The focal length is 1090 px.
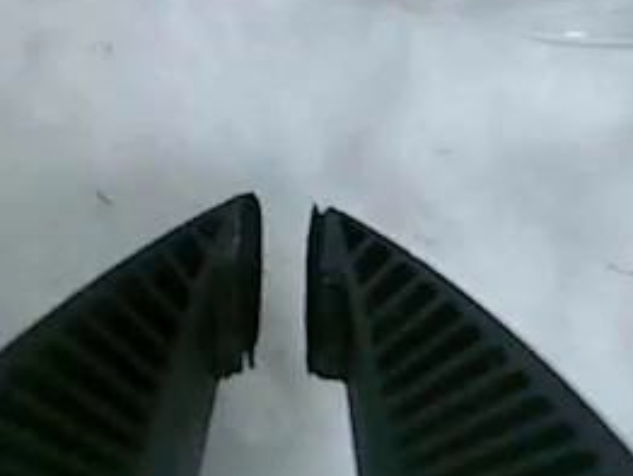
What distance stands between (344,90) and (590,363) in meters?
0.050

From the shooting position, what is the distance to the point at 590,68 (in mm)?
148

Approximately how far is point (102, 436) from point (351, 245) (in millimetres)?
41

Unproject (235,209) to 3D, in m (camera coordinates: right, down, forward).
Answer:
(-0.010, -0.004, 0.133)

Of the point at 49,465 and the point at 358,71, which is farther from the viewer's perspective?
the point at 358,71

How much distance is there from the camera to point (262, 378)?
0.504 feet

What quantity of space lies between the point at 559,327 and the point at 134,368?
0.066 metres

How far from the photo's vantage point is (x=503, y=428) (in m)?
0.102

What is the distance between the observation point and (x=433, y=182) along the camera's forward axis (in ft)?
0.491

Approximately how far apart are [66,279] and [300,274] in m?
0.033

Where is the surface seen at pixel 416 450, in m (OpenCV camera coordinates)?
(0.009, 0.019, 0.100)

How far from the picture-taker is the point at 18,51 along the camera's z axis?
0.499ft

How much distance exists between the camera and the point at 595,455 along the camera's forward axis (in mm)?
98

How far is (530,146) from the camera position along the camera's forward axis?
0.149 meters

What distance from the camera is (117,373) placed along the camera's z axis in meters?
0.109

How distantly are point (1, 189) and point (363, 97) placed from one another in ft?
0.171

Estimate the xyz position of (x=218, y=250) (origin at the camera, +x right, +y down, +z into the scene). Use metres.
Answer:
(-0.011, 0.001, 0.125)

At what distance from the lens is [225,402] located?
0.505 ft

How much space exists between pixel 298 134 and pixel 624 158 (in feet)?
0.147

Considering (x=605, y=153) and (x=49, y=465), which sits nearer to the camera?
(x=49, y=465)
